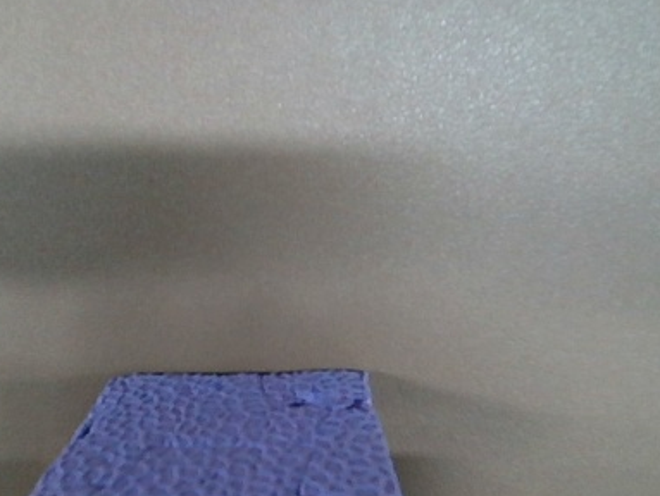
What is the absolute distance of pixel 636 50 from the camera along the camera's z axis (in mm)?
145

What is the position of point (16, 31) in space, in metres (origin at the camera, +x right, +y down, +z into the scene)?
(-0.068, -0.047, 0.140)

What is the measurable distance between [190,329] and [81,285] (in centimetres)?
2.7

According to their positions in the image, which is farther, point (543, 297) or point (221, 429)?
point (543, 297)

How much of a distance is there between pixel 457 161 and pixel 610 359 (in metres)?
0.058

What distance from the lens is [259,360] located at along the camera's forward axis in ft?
0.507

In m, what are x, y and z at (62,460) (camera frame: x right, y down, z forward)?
(-0.050, 0.040, 0.120)

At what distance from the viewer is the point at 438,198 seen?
0.149 meters

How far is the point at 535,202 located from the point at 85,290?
103 mm

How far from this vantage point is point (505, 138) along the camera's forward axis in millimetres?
147

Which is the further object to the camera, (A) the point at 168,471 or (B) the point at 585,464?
(B) the point at 585,464

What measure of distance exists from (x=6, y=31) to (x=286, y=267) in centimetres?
8.0

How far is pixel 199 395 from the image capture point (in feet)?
0.487

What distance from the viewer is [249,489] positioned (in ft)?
0.369

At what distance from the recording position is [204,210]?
148 millimetres

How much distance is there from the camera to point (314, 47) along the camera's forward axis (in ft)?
0.469

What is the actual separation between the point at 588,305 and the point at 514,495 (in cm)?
4.9

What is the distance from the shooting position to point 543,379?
0.515 feet

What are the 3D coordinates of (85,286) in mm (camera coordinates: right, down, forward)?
(-57, 9, 150)

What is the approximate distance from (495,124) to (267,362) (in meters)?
0.073

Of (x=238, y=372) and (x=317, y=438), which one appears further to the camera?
(x=238, y=372)
